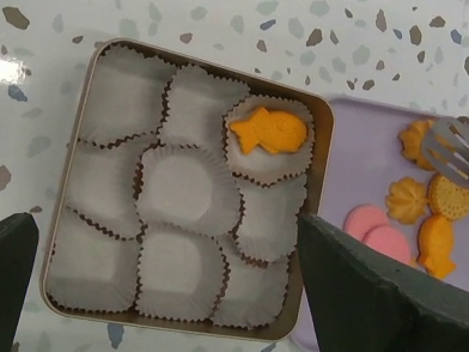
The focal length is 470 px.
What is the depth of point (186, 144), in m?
0.359
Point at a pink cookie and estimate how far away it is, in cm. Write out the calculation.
Position in the image: (383, 238)
Edge pixels: (370, 231), (409, 251)
Size in pixels = sqrt((409 - 370)**2 + (251 - 231)**2) = 44 px
Actual size ~ 4.0 cm
Depth = focal length * actual size / size in pixels = 470 * 4.0 / 44 = 42.7 cm
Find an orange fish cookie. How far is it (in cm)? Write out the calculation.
Position in the image: (276, 131)
Edge pixels: (232, 130), (308, 130)
Size in pixels = 308 - 232 = 76 px
Actual size ~ 6.2 cm
Depth = focal length * actual size / size in pixels = 470 * 6.2 / 76 = 38.3 cm
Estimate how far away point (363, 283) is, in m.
0.096
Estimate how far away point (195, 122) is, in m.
0.368
